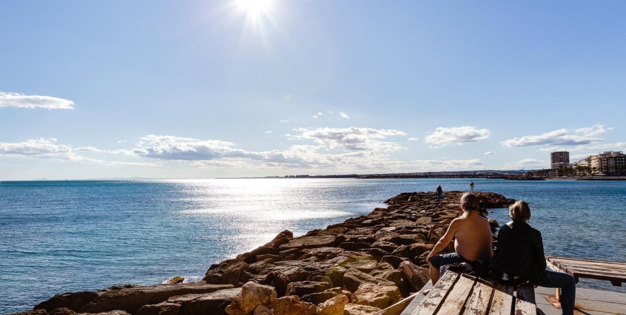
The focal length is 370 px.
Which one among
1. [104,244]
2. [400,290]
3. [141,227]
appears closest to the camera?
[400,290]

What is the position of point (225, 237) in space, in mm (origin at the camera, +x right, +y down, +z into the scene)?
(-5707, 5187, 23906)

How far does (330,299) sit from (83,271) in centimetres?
1350

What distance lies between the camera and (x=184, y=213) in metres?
41.2

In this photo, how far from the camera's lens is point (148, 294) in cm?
859

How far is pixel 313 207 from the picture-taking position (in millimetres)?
46281

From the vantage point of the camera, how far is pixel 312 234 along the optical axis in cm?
1831

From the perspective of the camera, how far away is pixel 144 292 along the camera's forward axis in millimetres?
8648

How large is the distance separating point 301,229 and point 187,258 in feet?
32.4

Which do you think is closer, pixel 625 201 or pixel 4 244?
pixel 4 244

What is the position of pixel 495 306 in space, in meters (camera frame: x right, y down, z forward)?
(1.86, 1.51, 3.73)

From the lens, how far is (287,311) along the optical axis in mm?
6789

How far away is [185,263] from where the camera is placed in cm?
1655

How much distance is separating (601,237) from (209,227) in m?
25.0

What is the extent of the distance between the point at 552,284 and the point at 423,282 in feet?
11.4

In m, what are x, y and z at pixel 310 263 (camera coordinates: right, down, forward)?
(-0.07, 3.00, 10.36)

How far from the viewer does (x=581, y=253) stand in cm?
1466

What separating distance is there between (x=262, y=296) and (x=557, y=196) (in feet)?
190

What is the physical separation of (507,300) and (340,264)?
6.91m

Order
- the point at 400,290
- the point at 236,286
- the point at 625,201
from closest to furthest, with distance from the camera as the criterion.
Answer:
1. the point at 400,290
2. the point at 236,286
3. the point at 625,201

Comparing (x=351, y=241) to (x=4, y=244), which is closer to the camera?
(x=351, y=241)

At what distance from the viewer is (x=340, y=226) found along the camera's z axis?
21.5m

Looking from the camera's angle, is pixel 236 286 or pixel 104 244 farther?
pixel 104 244
